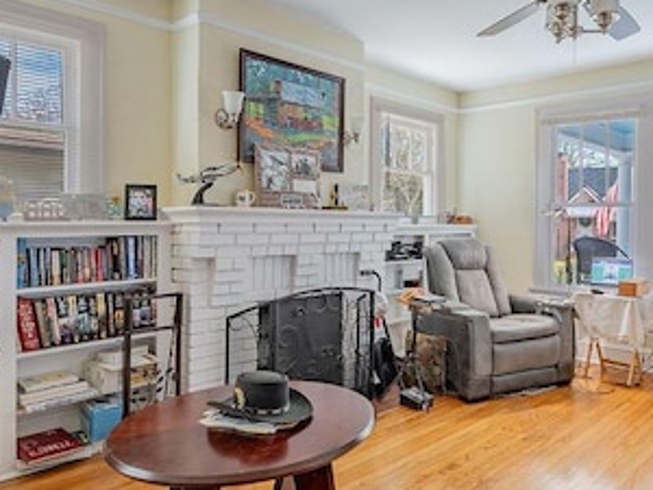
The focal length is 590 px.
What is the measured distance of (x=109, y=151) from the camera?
3404 millimetres

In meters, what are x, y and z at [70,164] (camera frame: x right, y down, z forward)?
(-1.29, -0.43, 3.33)

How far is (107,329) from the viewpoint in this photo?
328 cm

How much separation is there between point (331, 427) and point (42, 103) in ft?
7.66

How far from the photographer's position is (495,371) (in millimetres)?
3768

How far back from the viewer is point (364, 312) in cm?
405

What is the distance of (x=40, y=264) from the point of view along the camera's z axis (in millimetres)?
3063

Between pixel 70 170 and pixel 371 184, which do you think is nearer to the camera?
pixel 70 170

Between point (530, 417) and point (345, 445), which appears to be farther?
point (530, 417)

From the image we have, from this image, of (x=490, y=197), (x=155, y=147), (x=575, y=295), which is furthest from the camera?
(x=490, y=197)

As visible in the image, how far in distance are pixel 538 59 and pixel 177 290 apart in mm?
3144

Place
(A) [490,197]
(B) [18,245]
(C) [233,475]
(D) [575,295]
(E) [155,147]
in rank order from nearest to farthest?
1. (C) [233,475]
2. (B) [18,245]
3. (E) [155,147]
4. (D) [575,295]
5. (A) [490,197]

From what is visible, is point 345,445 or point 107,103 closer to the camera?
point 345,445

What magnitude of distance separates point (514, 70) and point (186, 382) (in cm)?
347

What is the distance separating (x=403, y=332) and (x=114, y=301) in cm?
231

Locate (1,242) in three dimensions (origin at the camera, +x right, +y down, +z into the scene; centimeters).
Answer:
(-141, -2, 292)

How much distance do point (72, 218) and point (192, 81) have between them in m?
0.97

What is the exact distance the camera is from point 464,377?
3.75m

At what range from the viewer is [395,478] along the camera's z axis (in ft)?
8.85

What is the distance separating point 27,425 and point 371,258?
7.22ft

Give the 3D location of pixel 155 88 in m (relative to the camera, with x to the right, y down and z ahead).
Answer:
(-0.94, -0.91, 3.57)

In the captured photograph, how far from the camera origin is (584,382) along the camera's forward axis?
4.03 m

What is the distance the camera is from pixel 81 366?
11.0 feet
